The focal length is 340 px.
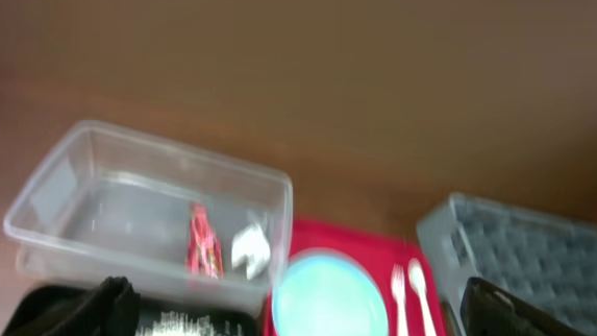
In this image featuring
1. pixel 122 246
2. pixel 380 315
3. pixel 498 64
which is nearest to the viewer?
pixel 122 246

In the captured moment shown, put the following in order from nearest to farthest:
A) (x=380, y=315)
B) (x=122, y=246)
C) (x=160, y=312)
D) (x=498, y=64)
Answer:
(x=160, y=312)
(x=122, y=246)
(x=380, y=315)
(x=498, y=64)

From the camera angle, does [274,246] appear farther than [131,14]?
No

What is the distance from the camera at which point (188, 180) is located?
0.54 meters

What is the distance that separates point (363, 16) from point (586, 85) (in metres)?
0.43

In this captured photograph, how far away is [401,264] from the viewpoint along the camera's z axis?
60.8cm

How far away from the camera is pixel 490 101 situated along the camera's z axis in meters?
0.64

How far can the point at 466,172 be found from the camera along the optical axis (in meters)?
0.78

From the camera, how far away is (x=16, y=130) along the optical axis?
1.792 ft

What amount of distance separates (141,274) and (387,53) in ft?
1.64

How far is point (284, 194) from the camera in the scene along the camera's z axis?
0.52 metres

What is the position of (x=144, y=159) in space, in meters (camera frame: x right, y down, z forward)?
(-0.234, -0.013, 0.515)

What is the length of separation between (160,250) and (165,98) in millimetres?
316

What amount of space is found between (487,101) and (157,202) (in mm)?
618

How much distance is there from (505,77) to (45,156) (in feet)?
2.58

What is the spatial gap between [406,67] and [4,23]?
0.68 metres

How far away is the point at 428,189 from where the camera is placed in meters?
0.79

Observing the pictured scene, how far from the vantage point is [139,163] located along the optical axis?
52.4 centimetres

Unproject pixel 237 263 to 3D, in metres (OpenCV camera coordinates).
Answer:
(-0.092, 0.143, 0.504)

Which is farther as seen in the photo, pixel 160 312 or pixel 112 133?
pixel 112 133

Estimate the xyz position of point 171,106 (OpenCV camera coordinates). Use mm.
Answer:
(-254, -121, 678)

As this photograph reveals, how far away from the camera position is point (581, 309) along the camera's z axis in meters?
0.60
